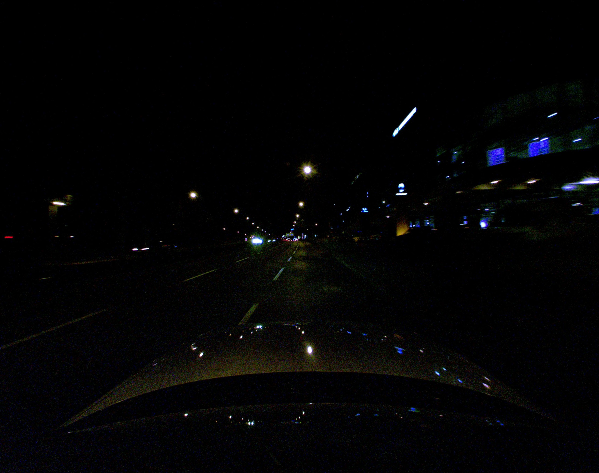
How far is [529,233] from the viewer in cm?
1007

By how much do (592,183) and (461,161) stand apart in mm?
30934

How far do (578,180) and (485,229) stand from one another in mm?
20332

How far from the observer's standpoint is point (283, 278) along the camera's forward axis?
8200 mm

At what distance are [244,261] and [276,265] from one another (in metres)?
2.87

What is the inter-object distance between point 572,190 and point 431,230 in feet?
66.2

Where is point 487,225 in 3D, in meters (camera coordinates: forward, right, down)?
(11.74, 9.61, -0.47)

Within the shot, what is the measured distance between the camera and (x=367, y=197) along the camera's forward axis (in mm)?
21913

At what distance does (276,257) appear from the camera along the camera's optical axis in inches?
629

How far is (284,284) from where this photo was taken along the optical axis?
7.11m

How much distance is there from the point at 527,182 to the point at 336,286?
2609 cm

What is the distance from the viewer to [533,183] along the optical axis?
21669 millimetres

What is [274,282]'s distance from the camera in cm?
762

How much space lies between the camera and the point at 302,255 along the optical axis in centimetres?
1815

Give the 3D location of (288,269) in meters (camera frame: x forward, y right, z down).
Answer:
(10.54, -0.69, 1.58)

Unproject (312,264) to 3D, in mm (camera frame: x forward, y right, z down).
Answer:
(12099, 451, 1546)

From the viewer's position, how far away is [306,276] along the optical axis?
8.62 metres
